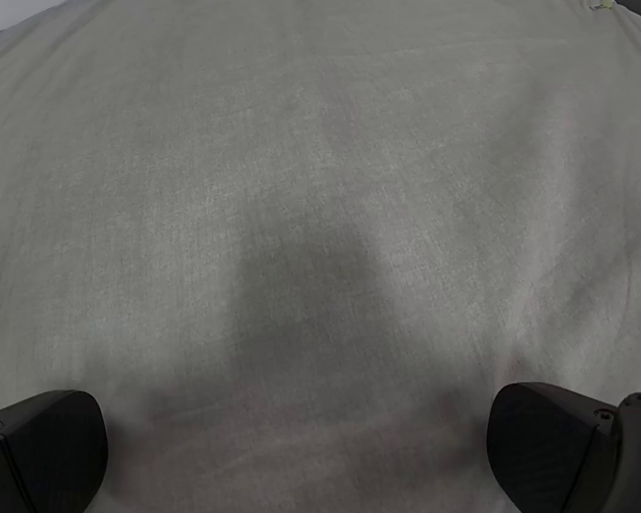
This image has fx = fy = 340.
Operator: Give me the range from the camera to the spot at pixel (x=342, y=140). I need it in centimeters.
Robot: Roughly 14.9 centimeters from the viewpoint.
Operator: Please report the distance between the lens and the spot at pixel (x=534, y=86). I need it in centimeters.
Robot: 17.8 centimeters or so.
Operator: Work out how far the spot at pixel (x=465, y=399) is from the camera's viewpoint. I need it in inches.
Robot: Close to 3.6 inches.
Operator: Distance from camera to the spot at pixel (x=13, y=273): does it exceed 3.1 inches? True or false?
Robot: true
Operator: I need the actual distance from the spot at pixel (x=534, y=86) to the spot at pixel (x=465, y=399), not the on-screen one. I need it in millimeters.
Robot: Just about 198 millimeters.
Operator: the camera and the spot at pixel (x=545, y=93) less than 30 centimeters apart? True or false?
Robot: true
